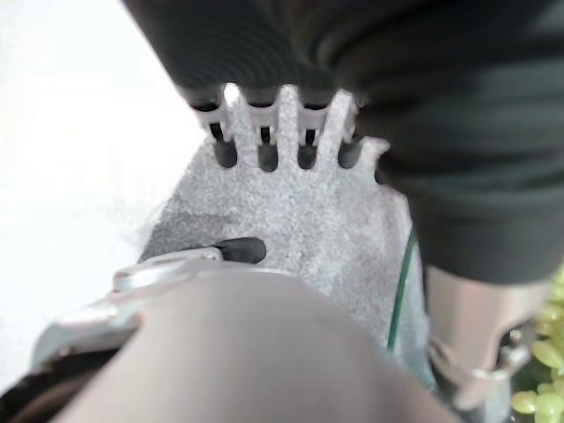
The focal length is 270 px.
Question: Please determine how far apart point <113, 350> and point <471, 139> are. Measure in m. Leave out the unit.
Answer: 0.144

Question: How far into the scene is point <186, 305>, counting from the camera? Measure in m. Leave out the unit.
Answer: 0.142

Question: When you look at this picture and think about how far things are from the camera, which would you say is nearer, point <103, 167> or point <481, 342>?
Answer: point <481, 342>

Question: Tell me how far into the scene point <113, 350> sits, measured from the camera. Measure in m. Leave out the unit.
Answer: 0.119

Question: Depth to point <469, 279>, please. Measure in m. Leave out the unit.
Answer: 0.065

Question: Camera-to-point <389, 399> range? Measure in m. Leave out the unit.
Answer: 0.095

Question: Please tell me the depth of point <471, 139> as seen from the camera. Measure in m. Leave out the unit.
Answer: 0.043

